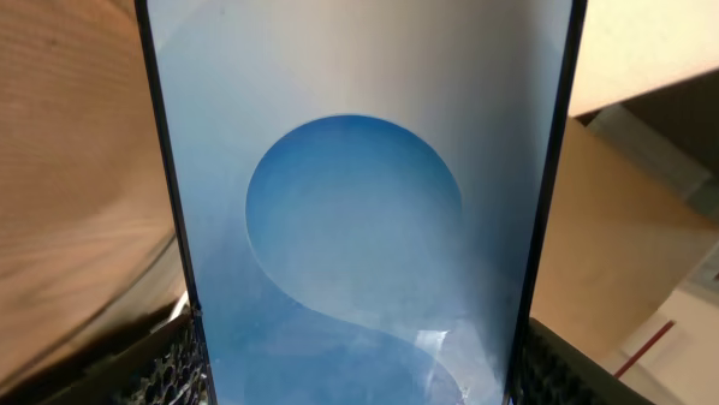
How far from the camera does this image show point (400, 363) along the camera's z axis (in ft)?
0.307

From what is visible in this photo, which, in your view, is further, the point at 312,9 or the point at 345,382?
the point at 345,382

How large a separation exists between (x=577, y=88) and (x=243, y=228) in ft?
2.790

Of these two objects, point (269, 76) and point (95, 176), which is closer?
point (269, 76)

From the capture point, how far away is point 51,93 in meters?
0.196

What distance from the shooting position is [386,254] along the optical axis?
8.5 centimetres

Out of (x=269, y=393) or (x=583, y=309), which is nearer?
(x=269, y=393)

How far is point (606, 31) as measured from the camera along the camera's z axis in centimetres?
54.9

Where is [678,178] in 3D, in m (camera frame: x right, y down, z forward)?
(0.720, -0.054, 0.866)

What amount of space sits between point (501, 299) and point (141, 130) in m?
0.275

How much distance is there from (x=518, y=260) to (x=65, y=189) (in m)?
0.283

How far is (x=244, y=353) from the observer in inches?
3.70

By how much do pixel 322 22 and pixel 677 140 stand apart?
108.2 cm

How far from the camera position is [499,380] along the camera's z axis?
0.093m

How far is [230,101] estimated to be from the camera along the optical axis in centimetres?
7.5

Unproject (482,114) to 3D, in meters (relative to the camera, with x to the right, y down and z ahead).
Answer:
(0.023, -0.017, 0.074)

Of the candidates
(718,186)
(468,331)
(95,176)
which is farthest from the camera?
(718,186)

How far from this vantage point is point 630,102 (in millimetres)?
865

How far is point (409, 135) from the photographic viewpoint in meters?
0.076

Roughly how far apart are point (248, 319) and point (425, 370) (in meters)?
0.044

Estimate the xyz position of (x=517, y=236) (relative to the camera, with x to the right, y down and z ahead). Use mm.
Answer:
(33, 7, 82)

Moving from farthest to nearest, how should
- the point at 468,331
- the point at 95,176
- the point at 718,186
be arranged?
the point at 718,186, the point at 95,176, the point at 468,331

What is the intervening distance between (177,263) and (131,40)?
1.297 feet
